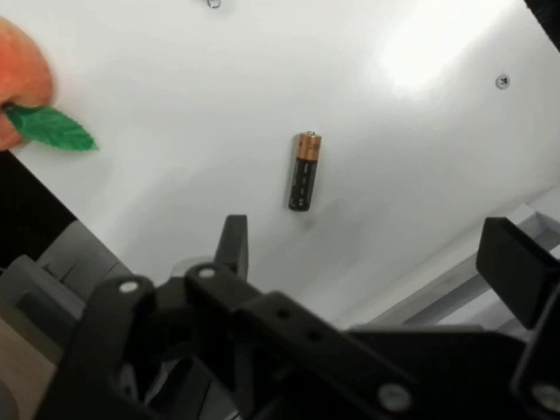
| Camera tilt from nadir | 16 deg |
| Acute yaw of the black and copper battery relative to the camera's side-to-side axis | 82 deg |
